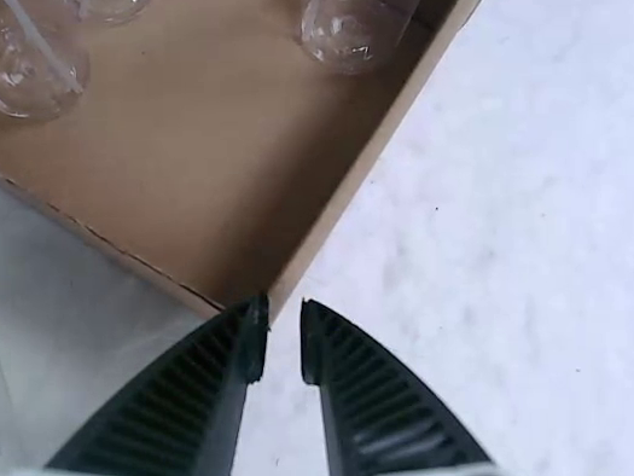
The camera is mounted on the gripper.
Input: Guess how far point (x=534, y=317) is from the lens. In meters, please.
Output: 0.209 m.
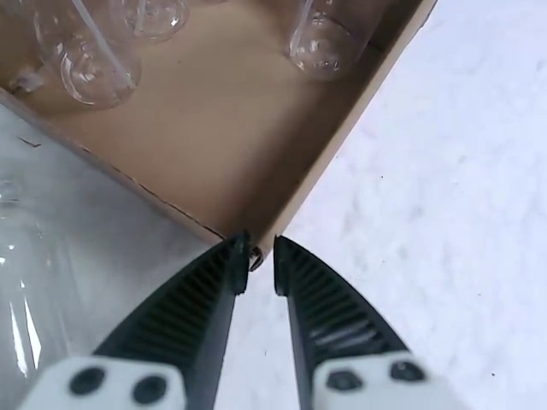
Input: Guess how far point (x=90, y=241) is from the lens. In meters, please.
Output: 0.184 m.
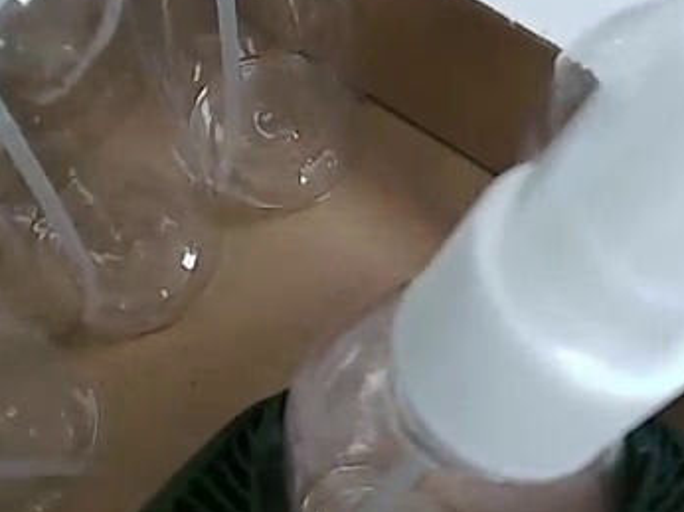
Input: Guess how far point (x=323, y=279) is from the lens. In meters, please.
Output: 0.191 m.
